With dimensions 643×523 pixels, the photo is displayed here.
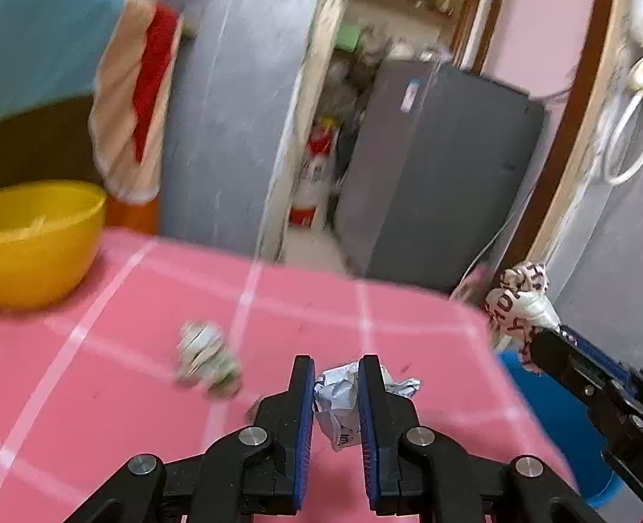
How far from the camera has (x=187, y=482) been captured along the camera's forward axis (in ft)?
0.207

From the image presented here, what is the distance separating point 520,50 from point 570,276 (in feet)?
3.413

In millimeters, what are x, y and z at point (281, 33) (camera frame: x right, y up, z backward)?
(-73, 405, -546)

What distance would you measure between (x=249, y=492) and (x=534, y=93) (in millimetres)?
1515

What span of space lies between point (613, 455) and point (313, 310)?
0.848ft

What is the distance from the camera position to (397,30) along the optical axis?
5.359ft

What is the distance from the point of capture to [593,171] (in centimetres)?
71.5

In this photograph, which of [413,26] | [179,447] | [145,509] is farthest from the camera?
[413,26]

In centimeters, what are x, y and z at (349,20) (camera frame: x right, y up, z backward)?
(13.7, 125.9, -157.5)

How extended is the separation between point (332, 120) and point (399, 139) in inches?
22.55

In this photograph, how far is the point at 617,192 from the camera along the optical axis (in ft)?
2.314

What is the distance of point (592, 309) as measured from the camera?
75.3 centimetres

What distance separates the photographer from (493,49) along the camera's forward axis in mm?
1408

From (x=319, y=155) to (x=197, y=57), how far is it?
1.019 m

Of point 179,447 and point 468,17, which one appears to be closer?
point 179,447

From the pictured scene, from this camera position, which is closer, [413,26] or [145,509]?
[145,509]

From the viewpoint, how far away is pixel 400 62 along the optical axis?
111.9 centimetres

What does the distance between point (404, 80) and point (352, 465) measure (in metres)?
1.179

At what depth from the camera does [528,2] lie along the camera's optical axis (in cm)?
111.1

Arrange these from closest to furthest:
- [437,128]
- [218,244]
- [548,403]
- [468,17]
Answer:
[548,403] < [218,244] < [437,128] < [468,17]

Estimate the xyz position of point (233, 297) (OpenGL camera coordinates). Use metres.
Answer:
(-0.074, -0.030, -0.297)

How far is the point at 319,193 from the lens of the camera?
1.619 m

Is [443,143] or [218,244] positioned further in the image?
[443,143]
